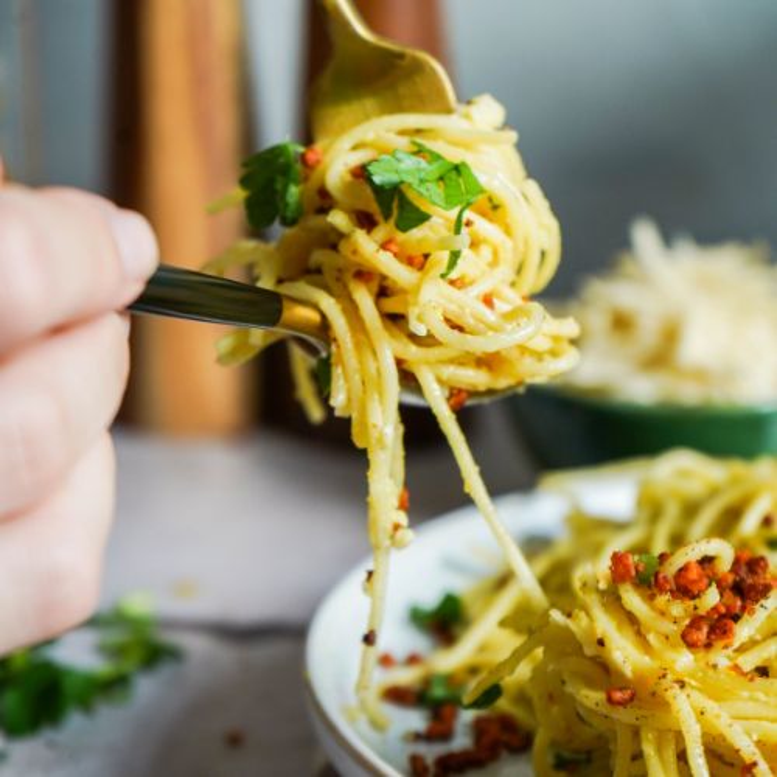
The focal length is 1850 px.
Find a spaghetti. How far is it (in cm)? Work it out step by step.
Position in the image: (411, 294)
Opposite edges: (383, 723), (411, 117)
Apparent size = √((411 − 383)² + (723 − 117)²) = 607 px
Actual size ≈ 14.2 cm
Distance from the camera = focal length × actual size / apparent size = 1850 × 14.2 / 607 = 43.3 cm
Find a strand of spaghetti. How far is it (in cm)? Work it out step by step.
Position in the image: (476, 484)
Opposite edges: (417, 365), (541, 608)
Apparent size = √((541 − 417)² + (608 − 365)²) = 273 px
Actual size ≈ 6.4 cm
Distance from the camera = focal length × actual size / apparent size = 1850 × 6.4 / 273 = 43.4 cm
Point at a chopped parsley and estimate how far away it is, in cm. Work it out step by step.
Position in the image: (425, 185)
Opposite edges: (365, 165), (468, 207)
Apparent size = √((468 − 365)² + (207 − 165)²) = 111 px
Actual size ≈ 2.5 cm
Distance from the camera = focal length × actual size / apparent size = 1850 × 2.5 / 111 = 41.7 cm
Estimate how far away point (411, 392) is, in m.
0.445
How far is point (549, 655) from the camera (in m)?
0.424
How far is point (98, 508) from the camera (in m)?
0.396
